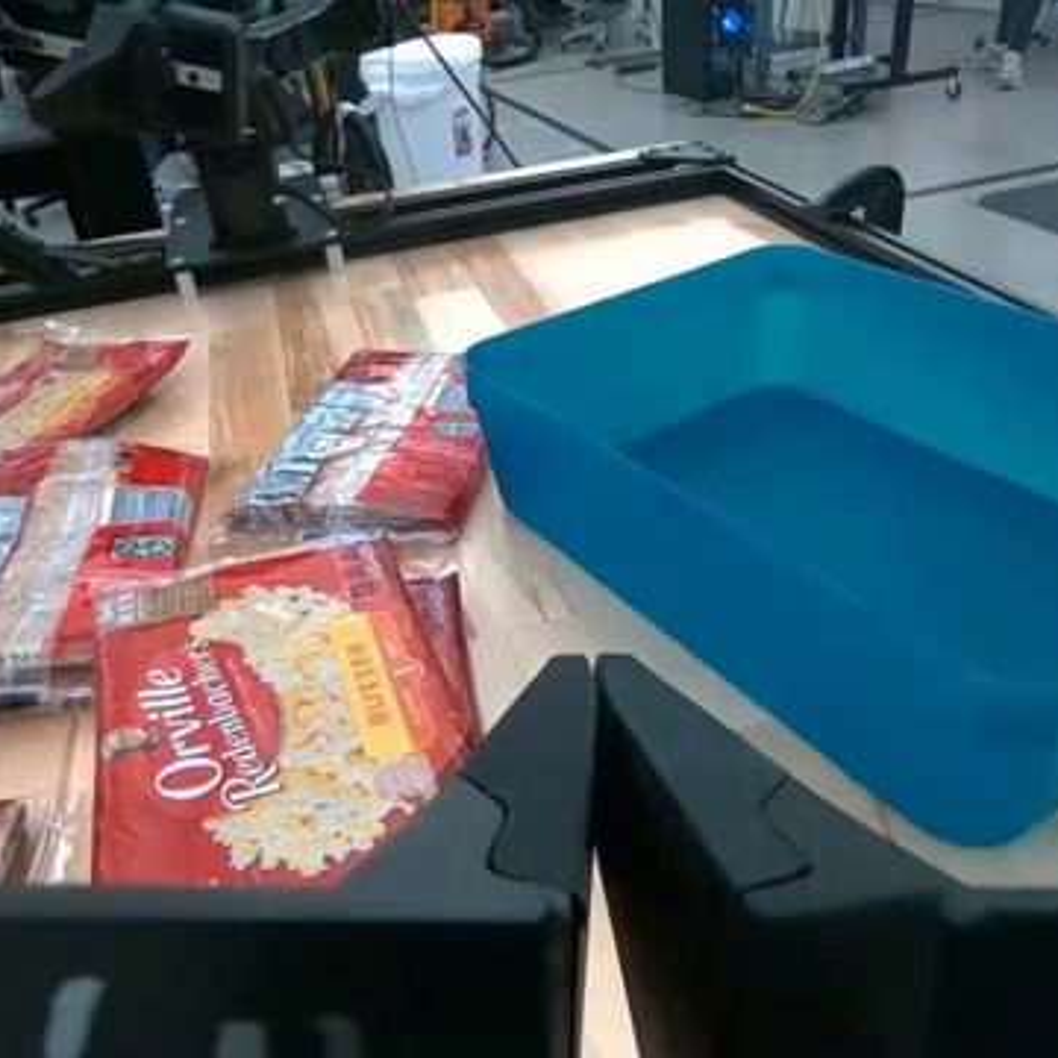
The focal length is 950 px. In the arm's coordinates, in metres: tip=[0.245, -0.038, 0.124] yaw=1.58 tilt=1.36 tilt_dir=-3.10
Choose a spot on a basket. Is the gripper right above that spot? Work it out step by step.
Basket: pixel (962, 559)
Going straight down, the gripper lands: below the image
Gap right in the image ≈ 0.142 m
Gap up in the image ≈ 0.202 m
Image right, in the arm's axes = (cos(yaw), sin(yaw)) = (cos(1.58), sin(1.58)) = (-0.009, 1.000)
Image up, in the arm's axes = (-sin(yaw), cos(yaw)) = (-1.000, -0.009)
Move = gap right × image right + gap up × image up = 0.142 × (-0.009, 1.000) + 0.202 × (-1.000, -0.009) = (-0.203, 0.140) m
New position = tip + move = (0.245, -0.038) + (-0.203, 0.140) = (0.042, 0.102) m
Distance to move = √((-0.203)² + 0.140²) = 0.247 m
Lined up (within 0.02 m)? 0.247 ≥ 0.02, so no
